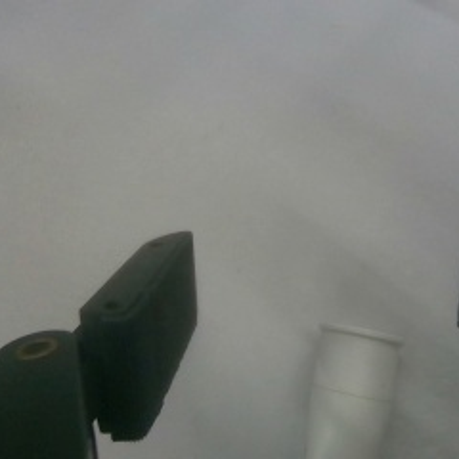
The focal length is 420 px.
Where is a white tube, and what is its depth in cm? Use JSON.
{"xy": [356, 358], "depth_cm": 11.8}
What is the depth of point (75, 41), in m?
0.201
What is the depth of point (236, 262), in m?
0.157
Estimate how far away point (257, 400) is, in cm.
14.1
